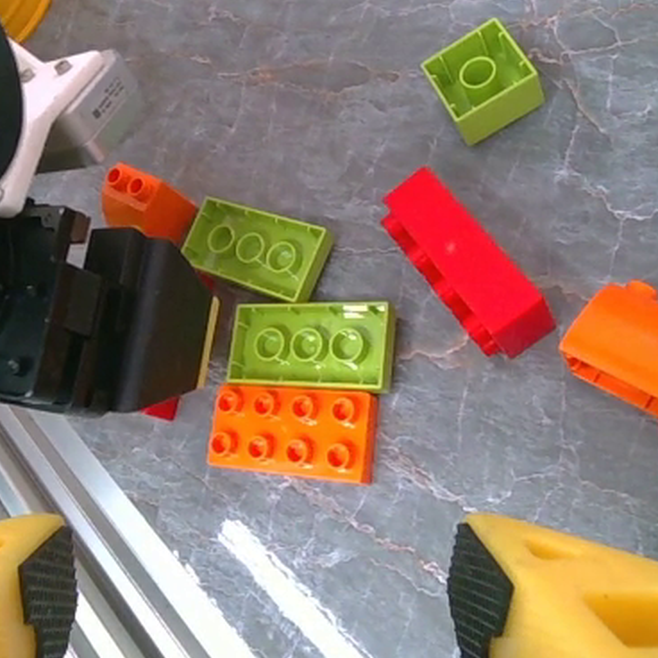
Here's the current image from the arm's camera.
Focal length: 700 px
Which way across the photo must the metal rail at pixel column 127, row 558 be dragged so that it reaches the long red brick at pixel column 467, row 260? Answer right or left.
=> Right.
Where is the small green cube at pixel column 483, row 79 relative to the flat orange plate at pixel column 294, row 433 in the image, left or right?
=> Right.
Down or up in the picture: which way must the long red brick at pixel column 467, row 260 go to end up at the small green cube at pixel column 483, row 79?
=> Up.
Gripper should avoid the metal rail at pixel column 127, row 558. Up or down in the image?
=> Up.
